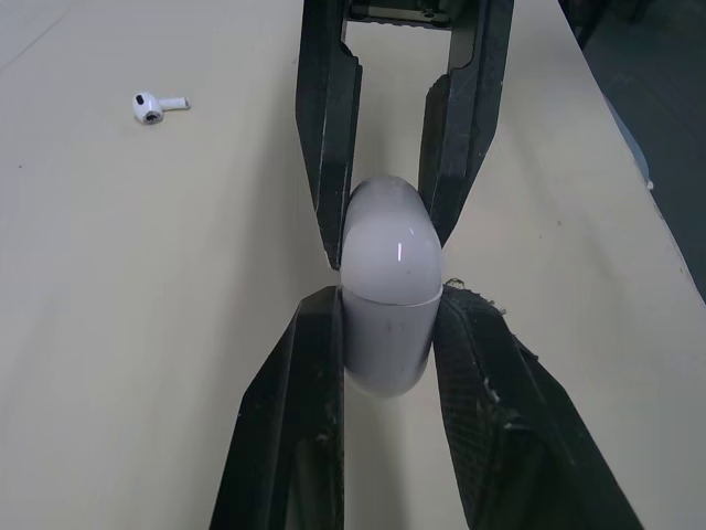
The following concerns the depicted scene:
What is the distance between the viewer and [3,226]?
0.200m

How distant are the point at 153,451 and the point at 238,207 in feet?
0.375

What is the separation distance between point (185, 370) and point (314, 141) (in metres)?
0.102

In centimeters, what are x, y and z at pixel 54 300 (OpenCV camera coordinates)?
(-12.3, 1.3, 17.5)

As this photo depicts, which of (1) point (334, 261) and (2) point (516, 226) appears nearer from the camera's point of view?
(1) point (334, 261)

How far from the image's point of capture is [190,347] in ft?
0.531

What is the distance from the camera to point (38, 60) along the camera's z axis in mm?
300

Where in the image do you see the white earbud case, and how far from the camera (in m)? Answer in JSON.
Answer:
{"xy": [388, 265], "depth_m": 0.077}

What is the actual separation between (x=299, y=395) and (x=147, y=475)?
10.0 cm

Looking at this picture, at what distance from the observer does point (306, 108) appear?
9.9cm

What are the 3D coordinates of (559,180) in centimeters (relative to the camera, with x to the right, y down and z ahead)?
(10.8, -4.6, 22.8)

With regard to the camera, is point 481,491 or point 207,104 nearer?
point 481,491

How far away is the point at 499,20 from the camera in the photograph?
3.79 inches

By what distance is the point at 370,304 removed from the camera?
0.252ft

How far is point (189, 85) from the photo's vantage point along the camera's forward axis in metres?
0.276

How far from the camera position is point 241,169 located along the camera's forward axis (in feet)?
0.746

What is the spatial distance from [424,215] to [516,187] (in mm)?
155

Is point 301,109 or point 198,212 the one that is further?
point 198,212
